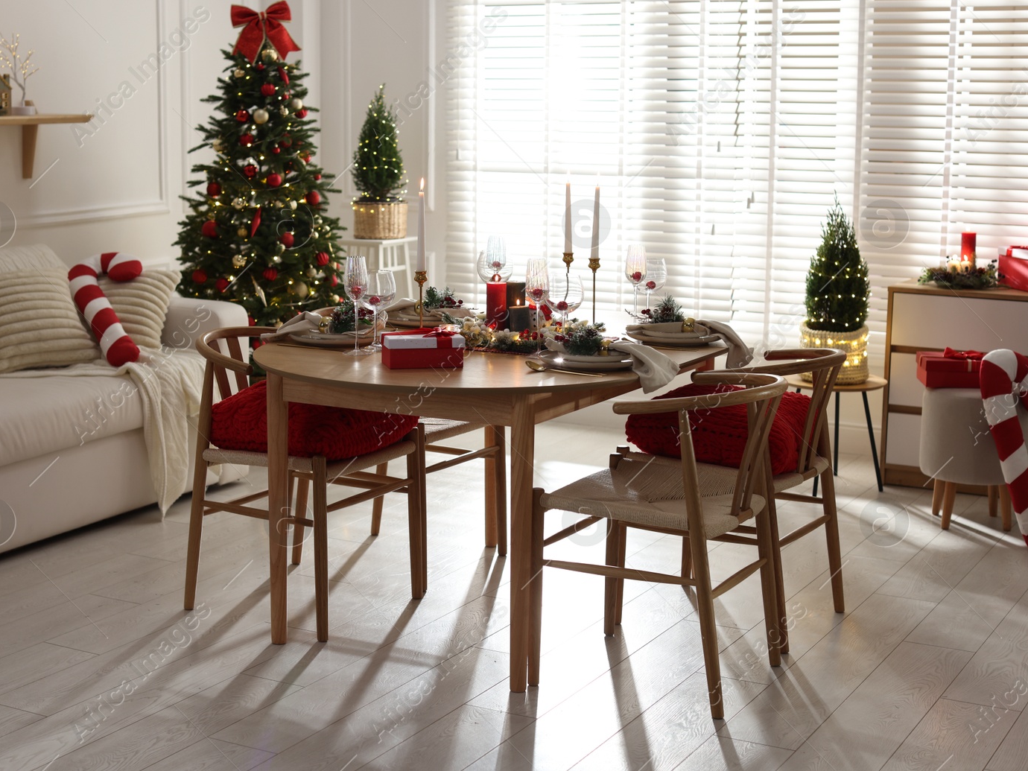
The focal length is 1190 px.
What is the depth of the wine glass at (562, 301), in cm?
308.6
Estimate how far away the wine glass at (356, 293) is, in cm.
308.4
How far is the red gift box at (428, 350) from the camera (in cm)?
287.3
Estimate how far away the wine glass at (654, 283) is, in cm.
329.7
